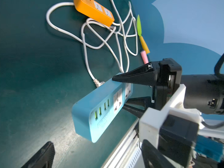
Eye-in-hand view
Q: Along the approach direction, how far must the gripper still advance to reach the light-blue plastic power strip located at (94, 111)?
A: ~3.8 centimeters
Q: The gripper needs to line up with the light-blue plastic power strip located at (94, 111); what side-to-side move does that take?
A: left by 0.3 centimeters
